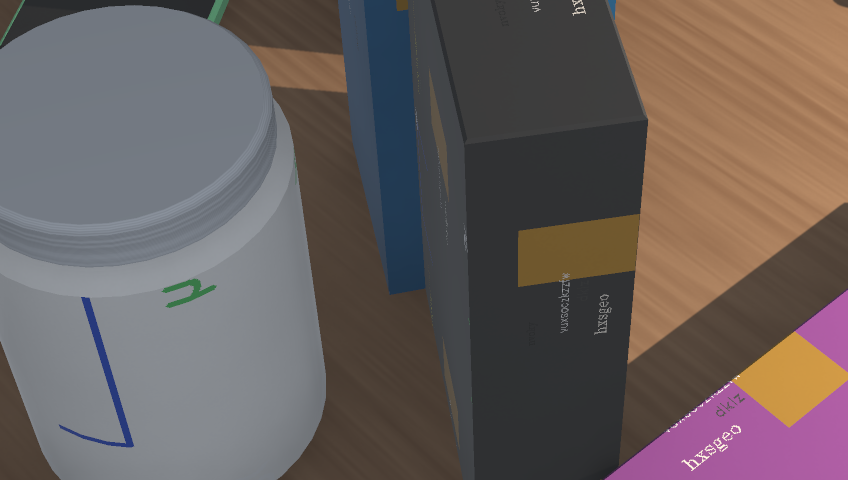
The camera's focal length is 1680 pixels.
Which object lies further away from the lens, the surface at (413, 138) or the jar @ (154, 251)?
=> The surface at (413, 138)
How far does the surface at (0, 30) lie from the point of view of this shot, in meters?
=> 0.620 metres
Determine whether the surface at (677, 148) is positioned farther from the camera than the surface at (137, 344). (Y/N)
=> Y
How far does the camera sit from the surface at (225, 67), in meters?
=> 0.418 metres
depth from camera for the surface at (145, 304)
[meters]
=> 0.401 metres
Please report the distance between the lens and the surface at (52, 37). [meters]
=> 0.428 metres
